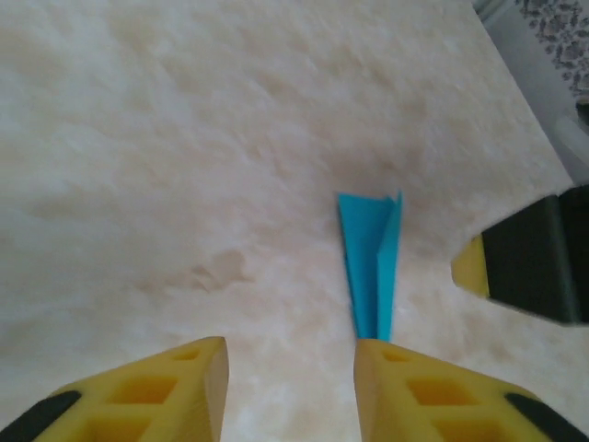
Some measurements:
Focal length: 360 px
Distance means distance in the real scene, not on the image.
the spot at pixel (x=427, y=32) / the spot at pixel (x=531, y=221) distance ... 49.0 cm
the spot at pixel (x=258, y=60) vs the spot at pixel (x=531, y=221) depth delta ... 19.2 cm
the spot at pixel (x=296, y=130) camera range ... 34.5 cm
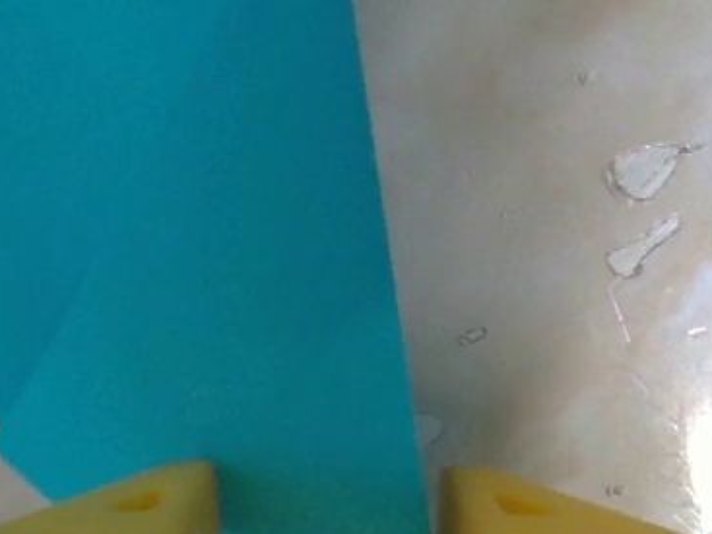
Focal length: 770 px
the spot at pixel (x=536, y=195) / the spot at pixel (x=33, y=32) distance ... 7.4 cm
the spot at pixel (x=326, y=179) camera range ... 10.0 cm
